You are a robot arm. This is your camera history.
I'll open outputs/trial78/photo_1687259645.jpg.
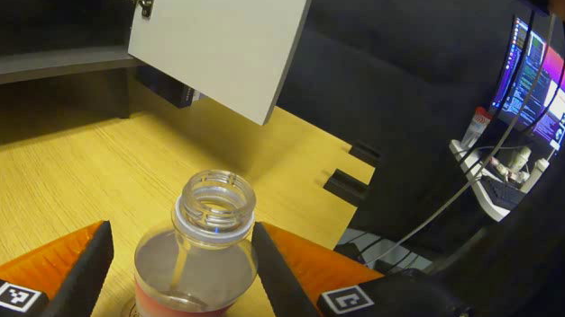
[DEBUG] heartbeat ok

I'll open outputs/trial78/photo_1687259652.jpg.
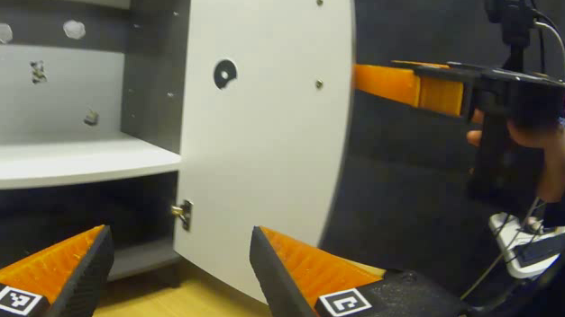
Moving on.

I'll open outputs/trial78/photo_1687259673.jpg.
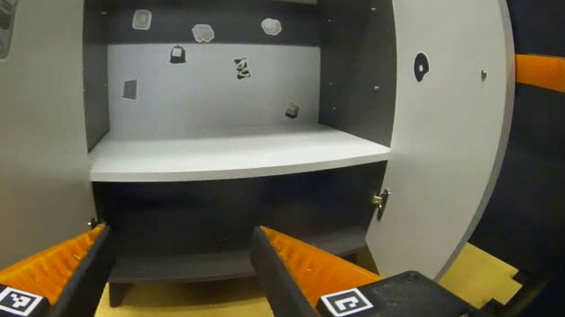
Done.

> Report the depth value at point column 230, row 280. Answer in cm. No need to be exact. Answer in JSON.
{"result_cm": 52}
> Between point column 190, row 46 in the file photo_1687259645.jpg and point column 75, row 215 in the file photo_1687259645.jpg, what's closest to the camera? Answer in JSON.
{"result": "point column 75, row 215 in the file photo_1687259645.jpg"}
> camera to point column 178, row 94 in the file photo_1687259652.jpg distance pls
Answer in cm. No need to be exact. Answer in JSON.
{"result_cm": 40}
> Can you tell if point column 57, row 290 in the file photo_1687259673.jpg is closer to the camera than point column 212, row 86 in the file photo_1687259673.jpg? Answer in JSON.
{"result": true}
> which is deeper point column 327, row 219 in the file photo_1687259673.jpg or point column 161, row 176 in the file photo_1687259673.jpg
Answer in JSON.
{"result": "point column 327, row 219 in the file photo_1687259673.jpg"}
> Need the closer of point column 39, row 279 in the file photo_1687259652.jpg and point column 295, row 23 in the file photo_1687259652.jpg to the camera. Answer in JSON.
{"result": "point column 39, row 279 in the file photo_1687259652.jpg"}
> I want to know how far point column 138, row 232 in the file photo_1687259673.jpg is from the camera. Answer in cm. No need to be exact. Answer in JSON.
{"result_cm": 44}
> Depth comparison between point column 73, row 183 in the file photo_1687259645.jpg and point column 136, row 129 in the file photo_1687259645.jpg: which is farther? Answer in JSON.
{"result": "point column 136, row 129 in the file photo_1687259645.jpg"}
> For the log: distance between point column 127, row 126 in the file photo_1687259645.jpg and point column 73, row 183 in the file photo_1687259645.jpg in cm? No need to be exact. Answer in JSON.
{"result_cm": 16}
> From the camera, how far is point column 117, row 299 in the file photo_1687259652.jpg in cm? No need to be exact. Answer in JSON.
{"result_cm": 40}
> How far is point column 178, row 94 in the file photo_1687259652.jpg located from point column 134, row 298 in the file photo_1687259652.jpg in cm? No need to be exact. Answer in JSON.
{"result_cm": 42}
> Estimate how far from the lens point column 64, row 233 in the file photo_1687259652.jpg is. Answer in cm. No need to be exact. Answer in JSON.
{"result_cm": 36}
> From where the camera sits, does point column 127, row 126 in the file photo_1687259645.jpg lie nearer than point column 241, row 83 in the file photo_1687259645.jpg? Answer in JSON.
{"result": false}
